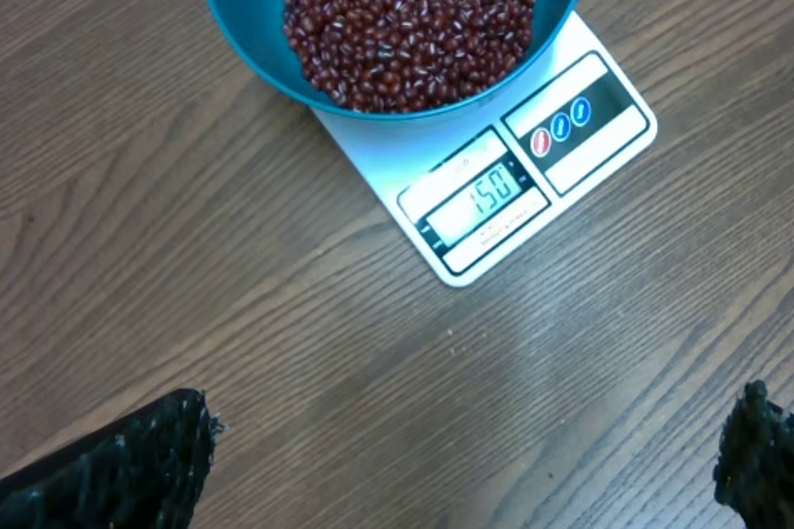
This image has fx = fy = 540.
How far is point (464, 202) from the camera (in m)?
0.299
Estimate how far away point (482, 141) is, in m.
0.300
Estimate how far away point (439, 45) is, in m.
0.264
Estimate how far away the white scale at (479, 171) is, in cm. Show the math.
Actual size ~ 15.2 cm
Edge pixels: (383, 204), (600, 42)
Size in pixels = sqrt((600 - 383)**2 + (204 - 42)**2) = 271 px
Depth = focal length * actual size / size in pixels = 540 * 15.2 / 271 = 30.3 cm
